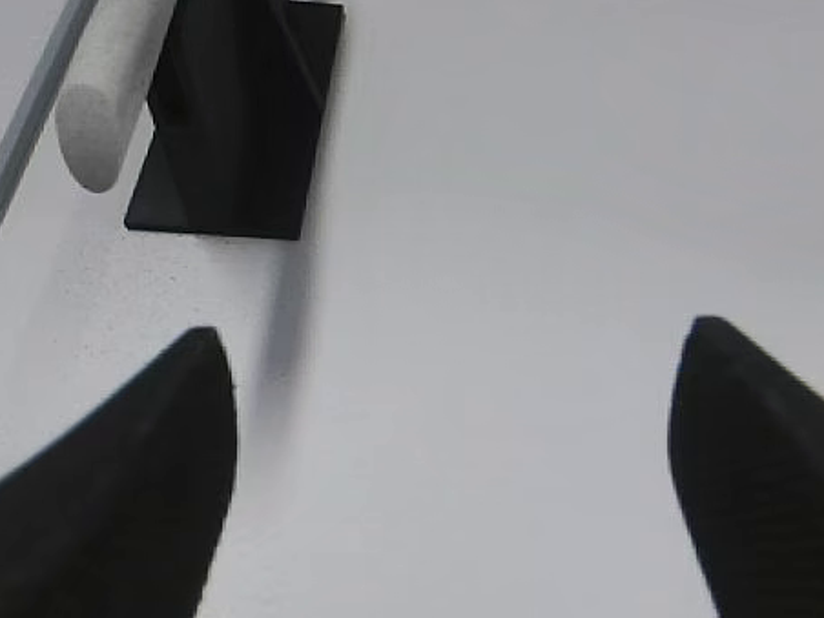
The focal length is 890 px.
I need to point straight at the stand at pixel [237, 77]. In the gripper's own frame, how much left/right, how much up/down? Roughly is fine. left 9 cm, down 4 cm
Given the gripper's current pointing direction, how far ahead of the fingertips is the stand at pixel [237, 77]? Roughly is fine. around 28 cm
